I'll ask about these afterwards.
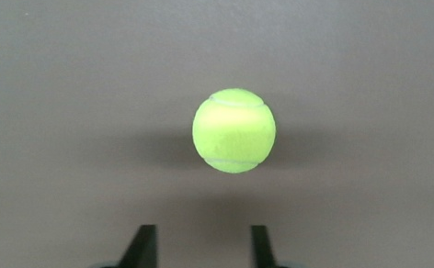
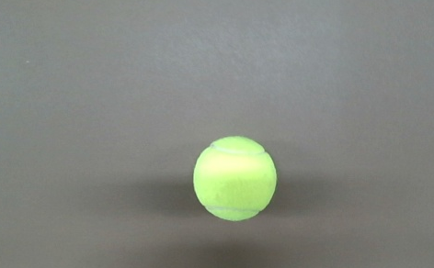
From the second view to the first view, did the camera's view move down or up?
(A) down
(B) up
A
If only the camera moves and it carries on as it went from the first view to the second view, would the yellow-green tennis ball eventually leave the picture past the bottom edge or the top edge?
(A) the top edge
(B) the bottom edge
B
